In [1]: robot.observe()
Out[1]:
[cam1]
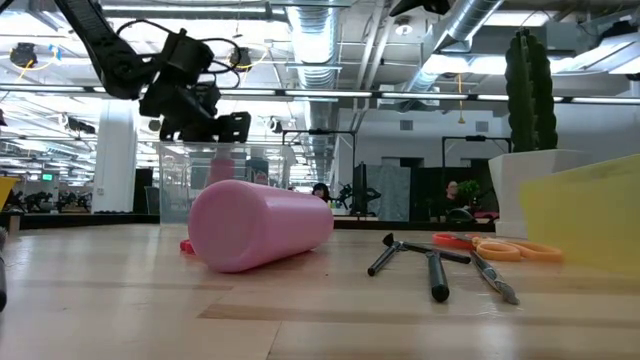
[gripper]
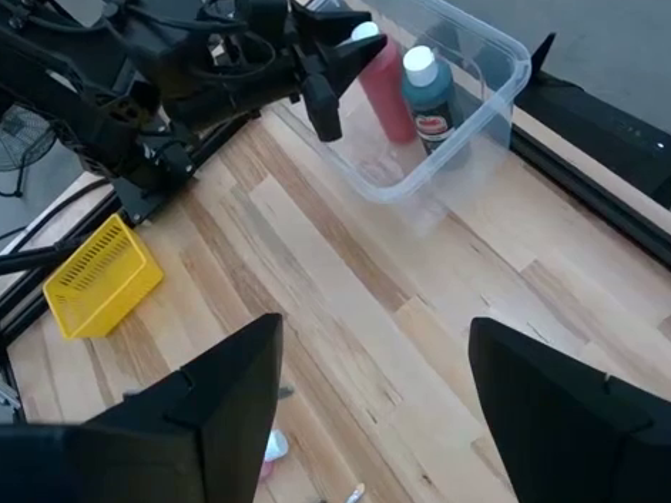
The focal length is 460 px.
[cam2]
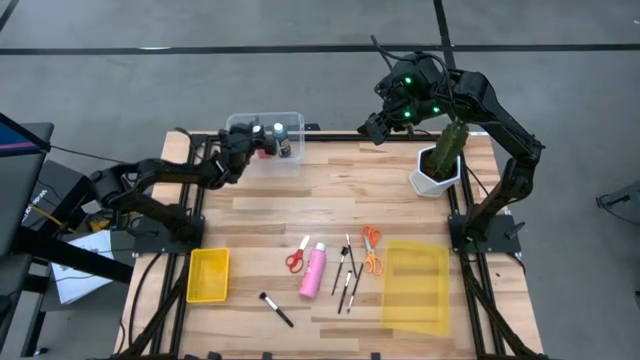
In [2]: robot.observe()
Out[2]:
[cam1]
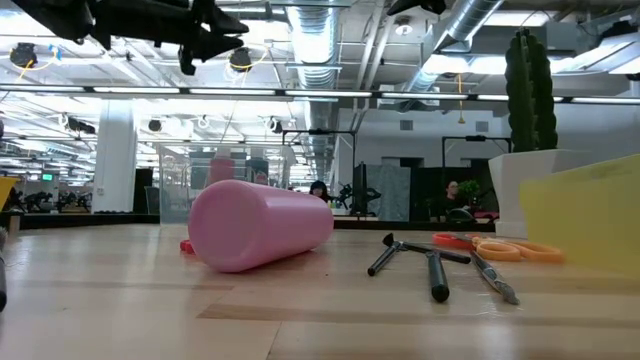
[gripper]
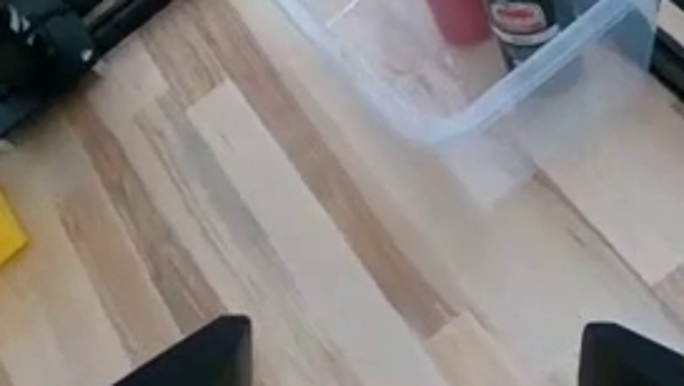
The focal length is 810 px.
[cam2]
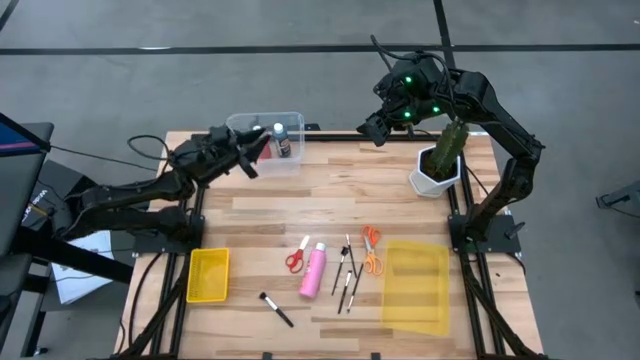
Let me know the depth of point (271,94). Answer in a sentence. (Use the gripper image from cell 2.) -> Judging by eye, point (271,94) is 63.1 centimeters from the camera.
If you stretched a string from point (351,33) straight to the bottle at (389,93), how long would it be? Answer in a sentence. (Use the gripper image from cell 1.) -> In the real scene, point (351,33) and the bottle at (389,93) are separated by 7.1 centimeters, point to point.
